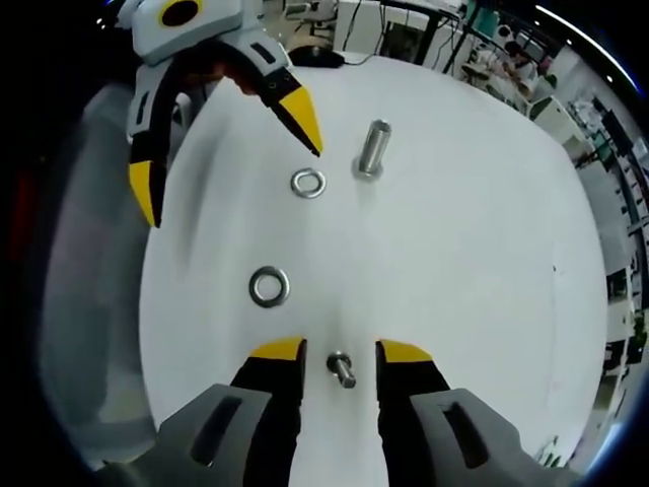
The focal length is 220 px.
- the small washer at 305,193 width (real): 3 centimetres
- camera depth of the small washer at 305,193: 21 centimetres
